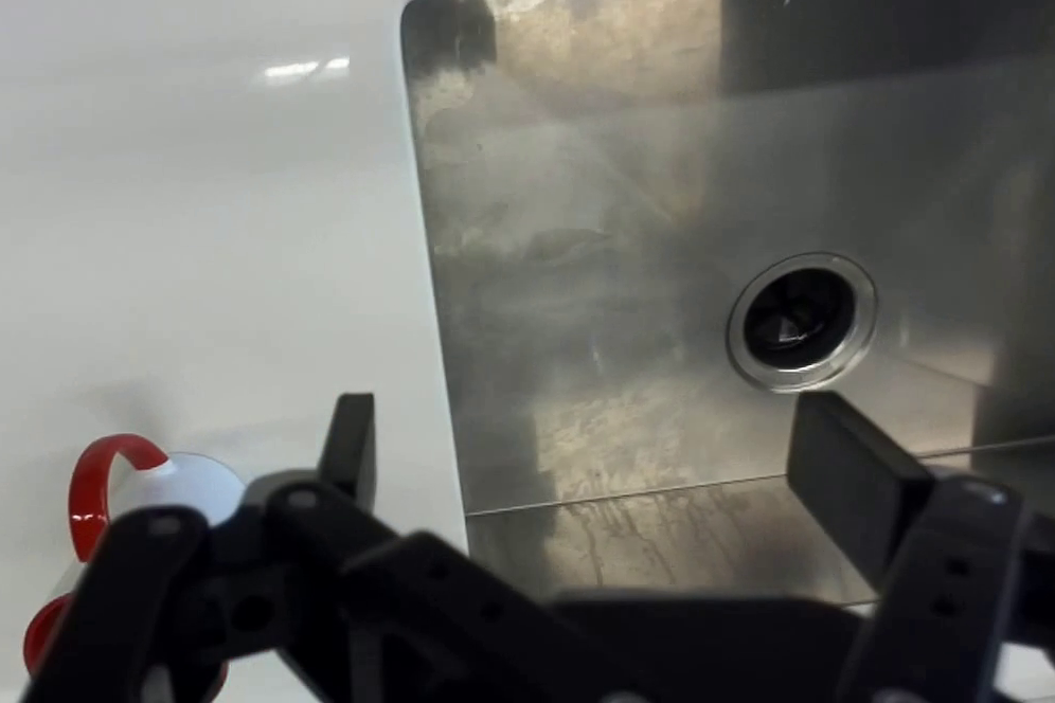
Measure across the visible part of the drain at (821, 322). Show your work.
Real size ≈ 11.5 cm
Endpoints: (729, 322), (874, 322)
Size in pixels = 874 − 729 = 145 px
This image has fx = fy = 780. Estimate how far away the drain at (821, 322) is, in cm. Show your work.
Depth = focal length × real size / size in pixels = 780 × 11.5 / 145 = 61.9 cm
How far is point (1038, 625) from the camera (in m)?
0.114
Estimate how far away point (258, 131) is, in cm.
34.9
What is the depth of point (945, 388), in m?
0.631
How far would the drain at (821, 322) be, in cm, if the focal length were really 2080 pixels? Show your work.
Depth = focal length × real size / size in pixels = 2080 × 11.5 / 145 = 165.0 cm
